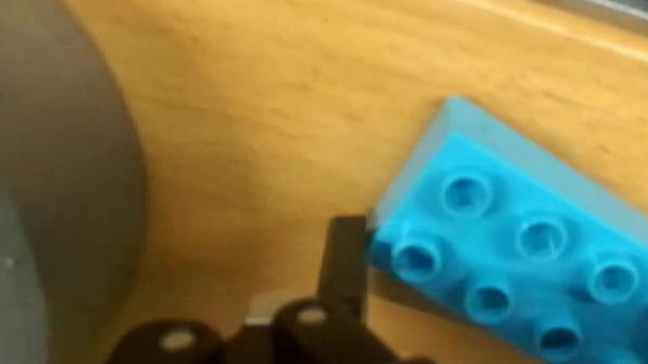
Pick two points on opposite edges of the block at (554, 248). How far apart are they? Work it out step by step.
Actual span ≈ 3.6 cm
Endpoints: (497, 338), (597, 184)
Span in pixels = √((597 − 497)² + (338 − 184)²) = 184 px
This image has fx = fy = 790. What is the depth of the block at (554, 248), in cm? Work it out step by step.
Distance = focal length × actual span / span in pixels = 790 × 3.6 / 184 = 15.5 cm
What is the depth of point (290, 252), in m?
0.172
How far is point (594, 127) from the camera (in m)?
0.156
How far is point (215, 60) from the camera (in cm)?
15.4
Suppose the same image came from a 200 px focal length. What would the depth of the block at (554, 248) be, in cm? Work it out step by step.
Distance = focal length × actual span / span in pixels = 200 × 3.6 / 184 = 3.9 cm
